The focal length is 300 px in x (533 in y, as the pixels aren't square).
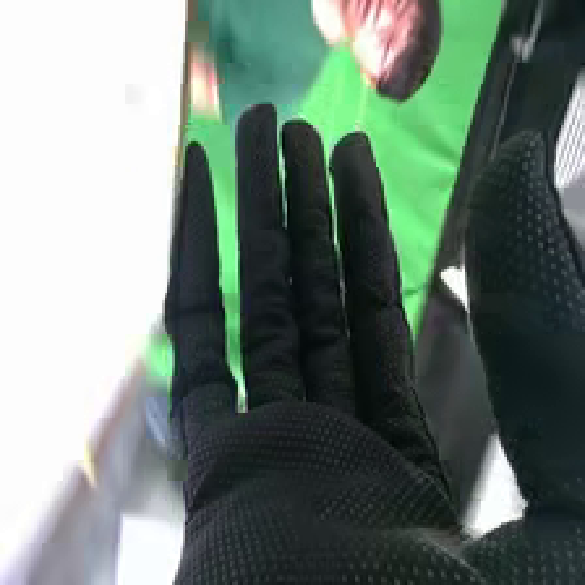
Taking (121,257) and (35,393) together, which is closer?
(35,393)

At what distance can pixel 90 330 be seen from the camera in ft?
0.787

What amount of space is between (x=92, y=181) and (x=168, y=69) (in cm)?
16.7

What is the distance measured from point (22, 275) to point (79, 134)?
0.207 ft

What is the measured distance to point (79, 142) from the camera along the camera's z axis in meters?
0.195

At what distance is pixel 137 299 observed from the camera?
13.39 inches

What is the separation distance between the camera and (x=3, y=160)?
143mm

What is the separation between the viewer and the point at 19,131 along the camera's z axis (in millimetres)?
149

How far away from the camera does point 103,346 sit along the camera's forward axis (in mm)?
265

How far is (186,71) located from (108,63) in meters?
0.224

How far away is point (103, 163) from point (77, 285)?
0.184 ft

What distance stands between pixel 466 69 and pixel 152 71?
1.437 meters

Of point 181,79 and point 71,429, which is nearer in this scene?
point 71,429

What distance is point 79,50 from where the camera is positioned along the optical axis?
0.605 feet

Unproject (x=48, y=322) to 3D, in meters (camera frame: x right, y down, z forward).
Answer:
(-0.157, 0.011, 0.185)

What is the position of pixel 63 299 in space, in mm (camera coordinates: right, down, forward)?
(-157, 3, 198)

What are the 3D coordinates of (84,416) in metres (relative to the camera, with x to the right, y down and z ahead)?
(-0.178, 0.060, 0.247)

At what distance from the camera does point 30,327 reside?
171 mm

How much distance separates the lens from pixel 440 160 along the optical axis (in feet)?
4.429

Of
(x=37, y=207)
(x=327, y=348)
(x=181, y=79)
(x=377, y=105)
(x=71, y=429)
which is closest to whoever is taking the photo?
(x=327, y=348)

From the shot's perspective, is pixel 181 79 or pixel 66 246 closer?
pixel 66 246

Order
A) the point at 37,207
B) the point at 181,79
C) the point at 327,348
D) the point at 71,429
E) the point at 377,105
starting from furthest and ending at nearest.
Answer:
the point at 377,105
the point at 181,79
the point at 71,429
the point at 37,207
the point at 327,348

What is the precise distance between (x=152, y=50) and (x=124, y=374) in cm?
19.6
